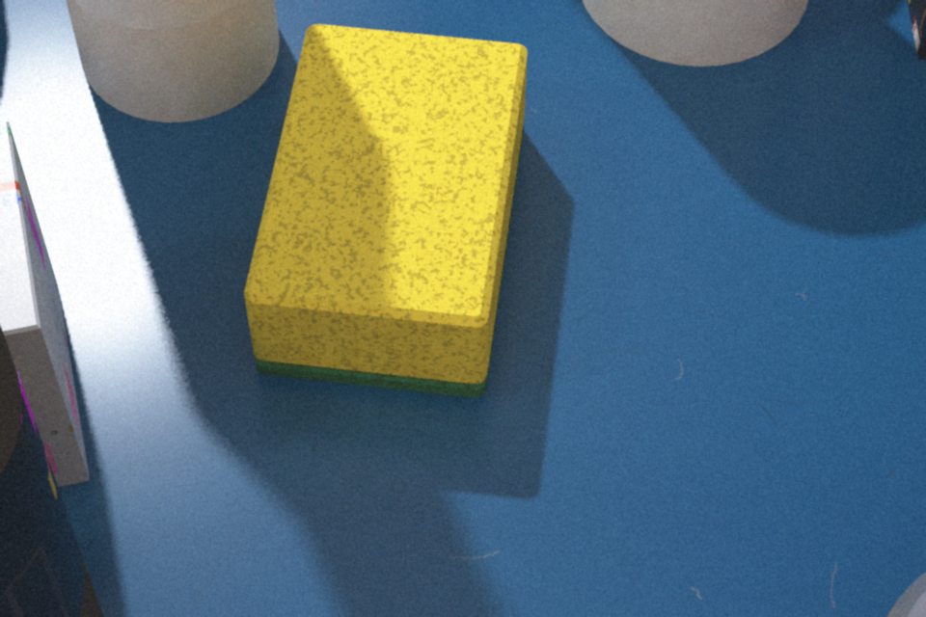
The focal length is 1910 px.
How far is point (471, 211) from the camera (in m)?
0.499
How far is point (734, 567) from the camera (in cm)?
48.2
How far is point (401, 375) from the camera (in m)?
0.504
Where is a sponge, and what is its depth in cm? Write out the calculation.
Location: (390, 211)
Endpoints: (359, 384), (409, 33)
Span in pixels = √((409 − 359)² + (384 − 33)²) = 355 px
Real span ≈ 10.1 cm
Depth = focal length × real span / span in pixels = 1910 × 10.1 / 355 = 54.3 cm
